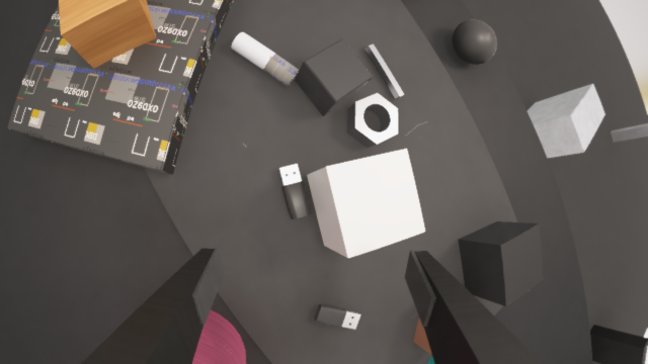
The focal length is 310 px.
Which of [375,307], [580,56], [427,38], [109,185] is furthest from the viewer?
[580,56]

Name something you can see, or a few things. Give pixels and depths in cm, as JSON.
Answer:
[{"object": "battery", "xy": [264, 59], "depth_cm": 19.1}, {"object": "plug", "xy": [336, 316], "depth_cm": 19.8}, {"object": "cube", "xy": [367, 203], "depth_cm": 16.4}, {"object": "nut", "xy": [383, 114], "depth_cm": 21.6}, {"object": "block", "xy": [104, 27], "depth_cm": 12.0}, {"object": "USB stick", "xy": [295, 192], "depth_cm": 19.5}]

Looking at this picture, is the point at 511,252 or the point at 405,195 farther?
the point at 511,252

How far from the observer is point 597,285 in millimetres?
1665

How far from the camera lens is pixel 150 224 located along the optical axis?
180 millimetres

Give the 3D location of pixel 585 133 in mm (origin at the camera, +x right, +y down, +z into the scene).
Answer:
(1181, -217, 1010)

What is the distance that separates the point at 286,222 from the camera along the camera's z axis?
202mm

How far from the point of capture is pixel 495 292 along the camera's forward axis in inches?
7.82

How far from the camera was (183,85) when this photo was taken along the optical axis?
0.162m

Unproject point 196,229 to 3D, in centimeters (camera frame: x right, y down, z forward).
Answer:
(-8.3, 3.1, 18.6)

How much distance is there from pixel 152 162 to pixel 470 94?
264mm

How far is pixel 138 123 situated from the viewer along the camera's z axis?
154 mm

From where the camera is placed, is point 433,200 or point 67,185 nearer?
point 67,185

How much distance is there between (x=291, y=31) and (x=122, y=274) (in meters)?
0.215

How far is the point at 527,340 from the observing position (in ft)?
0.861

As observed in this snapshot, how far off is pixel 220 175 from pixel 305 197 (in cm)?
5.8

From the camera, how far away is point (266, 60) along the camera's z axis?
191 mm

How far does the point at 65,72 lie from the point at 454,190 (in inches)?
12.02
